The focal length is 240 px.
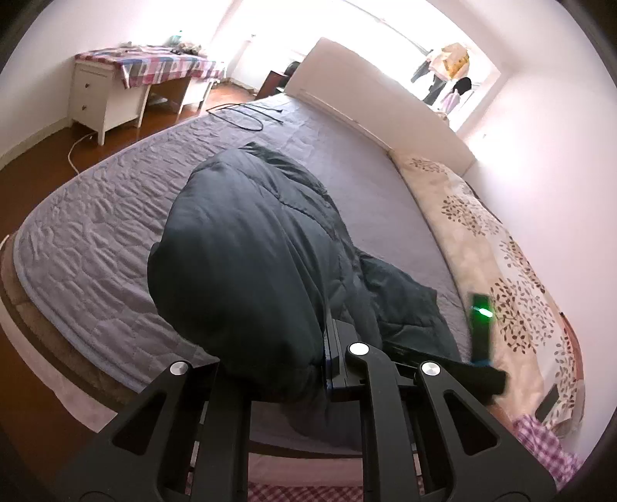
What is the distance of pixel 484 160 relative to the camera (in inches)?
60.73

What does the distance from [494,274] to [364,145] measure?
1.085 meters

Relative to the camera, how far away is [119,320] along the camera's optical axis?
0.580 ft

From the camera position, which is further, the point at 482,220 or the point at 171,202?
the point at 482,220

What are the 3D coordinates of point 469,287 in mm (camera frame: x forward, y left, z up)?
(662, -563, -127)

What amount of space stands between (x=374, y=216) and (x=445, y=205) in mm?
639

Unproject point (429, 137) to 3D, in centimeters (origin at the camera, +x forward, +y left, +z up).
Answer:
(158.5, -102.3, 92.9)

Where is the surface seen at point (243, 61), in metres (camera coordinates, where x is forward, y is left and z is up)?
(2.507, 0.888, 2.711)

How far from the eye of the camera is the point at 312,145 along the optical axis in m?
0.840

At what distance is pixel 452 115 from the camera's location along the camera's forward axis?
1.935 m

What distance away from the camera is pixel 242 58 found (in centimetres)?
247.3

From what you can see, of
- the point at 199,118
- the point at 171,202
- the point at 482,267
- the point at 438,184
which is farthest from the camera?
the point at 438,184

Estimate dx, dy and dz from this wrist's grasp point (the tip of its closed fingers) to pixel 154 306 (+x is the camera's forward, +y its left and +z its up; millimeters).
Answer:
(80, 160, -25)

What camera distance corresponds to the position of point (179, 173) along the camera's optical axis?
0.367m

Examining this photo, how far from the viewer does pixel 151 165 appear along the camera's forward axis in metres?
0.345

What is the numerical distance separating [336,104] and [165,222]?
169.1 cm

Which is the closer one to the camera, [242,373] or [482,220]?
[242,373]

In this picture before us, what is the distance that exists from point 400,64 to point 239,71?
88.35 inches

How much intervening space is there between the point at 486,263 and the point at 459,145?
142.0cm

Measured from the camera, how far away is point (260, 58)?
2.478m

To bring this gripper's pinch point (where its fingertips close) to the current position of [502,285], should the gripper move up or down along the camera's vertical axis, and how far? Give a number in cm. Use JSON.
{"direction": "down", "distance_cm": 10.0}

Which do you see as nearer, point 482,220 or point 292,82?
point 482,220

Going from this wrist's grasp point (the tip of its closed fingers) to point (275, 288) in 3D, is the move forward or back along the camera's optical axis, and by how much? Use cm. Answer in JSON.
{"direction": "back", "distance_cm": 5.2}

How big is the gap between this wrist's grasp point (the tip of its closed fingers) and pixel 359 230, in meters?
0.466

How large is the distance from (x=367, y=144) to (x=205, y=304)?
1670 mm

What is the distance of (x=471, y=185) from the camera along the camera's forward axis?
161.3 centimetres

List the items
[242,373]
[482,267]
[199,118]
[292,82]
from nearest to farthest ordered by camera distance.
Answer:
[242,373] < [199,118] < [482,267] < [292,82]
